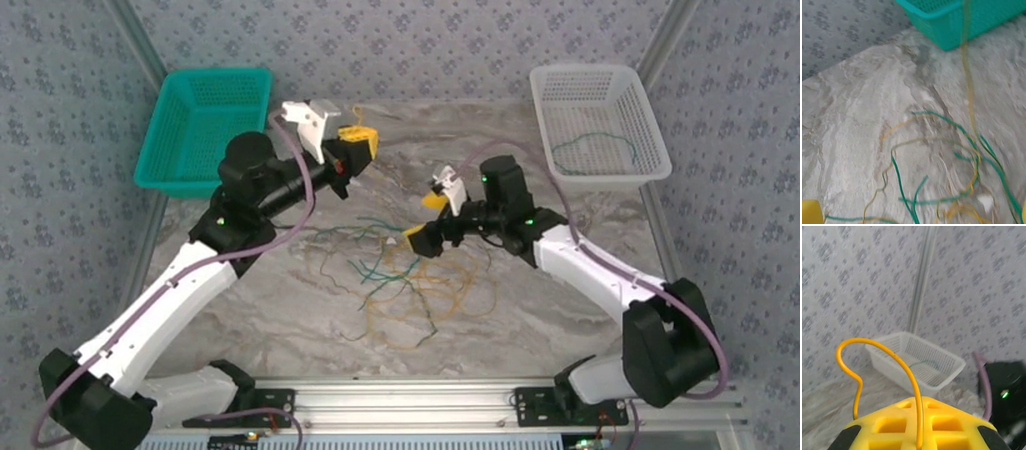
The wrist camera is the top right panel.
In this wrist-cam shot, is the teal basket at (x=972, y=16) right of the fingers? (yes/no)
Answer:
Yes.
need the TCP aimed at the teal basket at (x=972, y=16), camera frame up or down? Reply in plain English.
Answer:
Shift up.
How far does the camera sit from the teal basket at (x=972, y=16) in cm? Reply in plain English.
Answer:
Its depth is about 42.4 centimetres.
